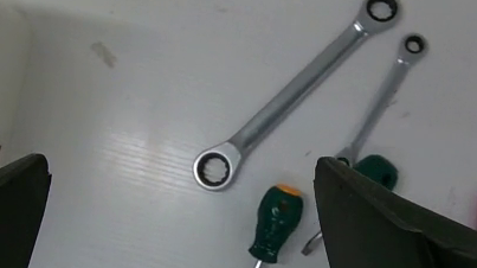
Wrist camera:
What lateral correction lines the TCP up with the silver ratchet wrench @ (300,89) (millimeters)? right 92 mm
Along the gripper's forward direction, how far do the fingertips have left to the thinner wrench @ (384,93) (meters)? about 0.180 m
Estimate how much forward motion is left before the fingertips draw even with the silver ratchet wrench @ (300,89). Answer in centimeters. about 18.8 cm
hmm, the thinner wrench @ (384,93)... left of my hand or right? right
